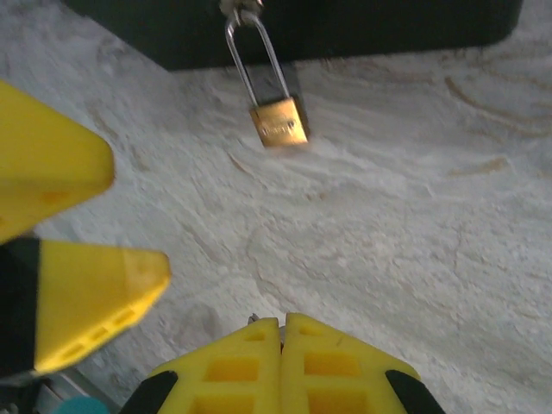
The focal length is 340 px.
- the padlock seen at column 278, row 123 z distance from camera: 0.190 m.
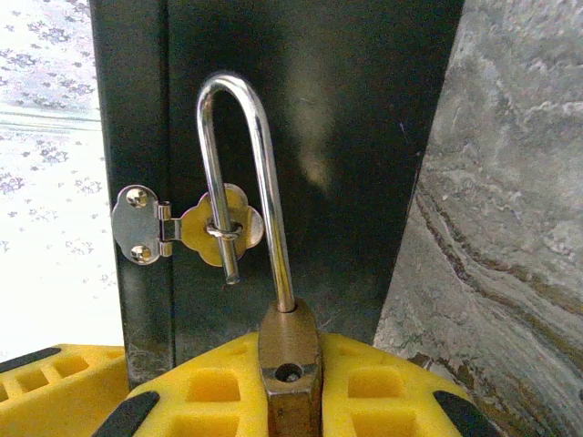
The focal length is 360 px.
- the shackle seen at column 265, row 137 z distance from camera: 0.078 m.
